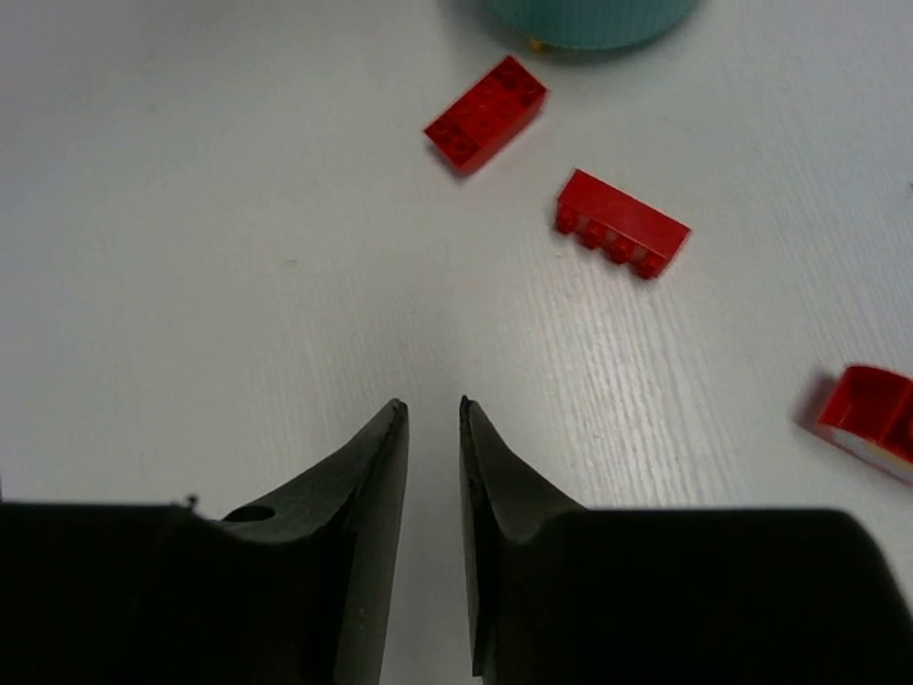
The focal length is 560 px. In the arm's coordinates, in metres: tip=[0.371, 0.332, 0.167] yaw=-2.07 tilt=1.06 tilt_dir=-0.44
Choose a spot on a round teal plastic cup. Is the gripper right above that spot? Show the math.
Round teal plastic cup: pixel (578, 24)
Going straight down, the gripper lands at: (475, 430)
Gap right in the image ≈ 0.053 m
Gap up in the image ≈ 0.194 m
Image right, in the arm's axes = (cos(yaw), sin(yaw)) = (cos(-2.07), sin(-2.07)) = (-0.479, -0.878)
Image up, in the arm's axes = (-sin(yaw), cos(yaw)) = (0.878, -0.479)
Move = gap right * image right + gap up * image up = 0.053 * (-0.479, -0.878) + 0.194 * (0.878, -0.479) = (0.145, -0.139) m
New position = tip + move = (0.371, 0.332) + (0.145, -0.139) = (0.516, 0.193) m
Distance to move = sqrt(0.145^2 + (-0.139)^2) = 0.201 m
Lined up (within 0.02 m)? 0.201 >= 0.02, so no
